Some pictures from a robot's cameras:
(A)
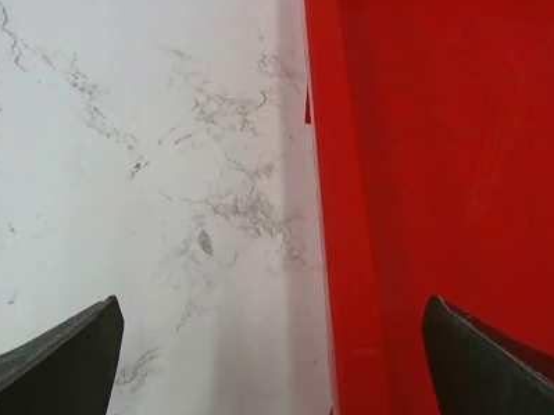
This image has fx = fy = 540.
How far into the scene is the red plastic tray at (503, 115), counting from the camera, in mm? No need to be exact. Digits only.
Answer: 290
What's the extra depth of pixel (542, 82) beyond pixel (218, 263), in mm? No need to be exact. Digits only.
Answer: 69
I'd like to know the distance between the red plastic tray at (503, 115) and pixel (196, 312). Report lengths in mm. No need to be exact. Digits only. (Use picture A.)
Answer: 191
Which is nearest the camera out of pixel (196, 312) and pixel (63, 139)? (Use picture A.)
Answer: pixel (196, 312)
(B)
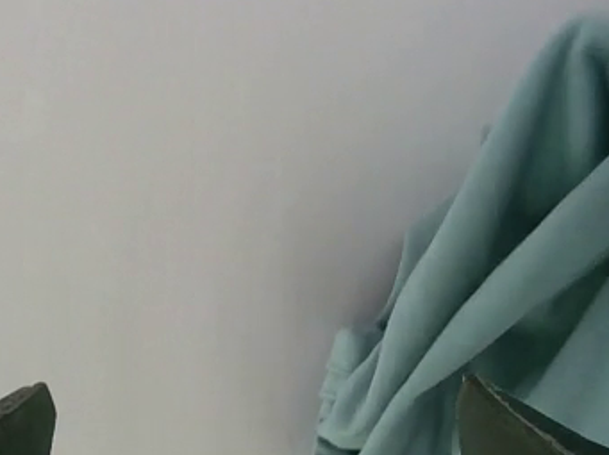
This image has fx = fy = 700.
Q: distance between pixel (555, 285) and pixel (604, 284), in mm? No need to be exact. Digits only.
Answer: 25
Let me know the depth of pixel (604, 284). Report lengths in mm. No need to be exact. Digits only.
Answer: 238
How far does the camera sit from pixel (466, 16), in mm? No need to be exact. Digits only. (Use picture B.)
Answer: 300
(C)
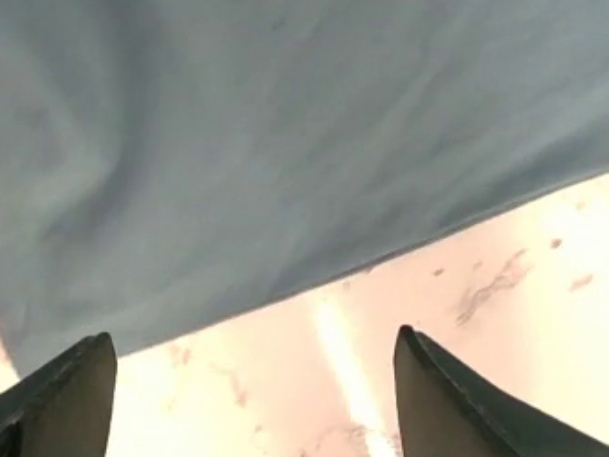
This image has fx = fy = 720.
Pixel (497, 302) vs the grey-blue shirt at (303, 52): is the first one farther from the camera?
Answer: Yes.
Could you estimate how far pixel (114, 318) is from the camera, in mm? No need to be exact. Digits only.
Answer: 268
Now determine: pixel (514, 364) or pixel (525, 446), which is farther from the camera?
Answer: pixel (514, 364)
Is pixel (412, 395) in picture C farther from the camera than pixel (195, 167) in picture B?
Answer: No.
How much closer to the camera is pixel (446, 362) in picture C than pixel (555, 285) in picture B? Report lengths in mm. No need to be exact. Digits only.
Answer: 101
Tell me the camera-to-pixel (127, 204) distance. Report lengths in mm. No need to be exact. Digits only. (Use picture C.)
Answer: 242
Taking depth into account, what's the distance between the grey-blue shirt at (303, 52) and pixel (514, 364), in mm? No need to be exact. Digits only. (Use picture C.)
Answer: 169
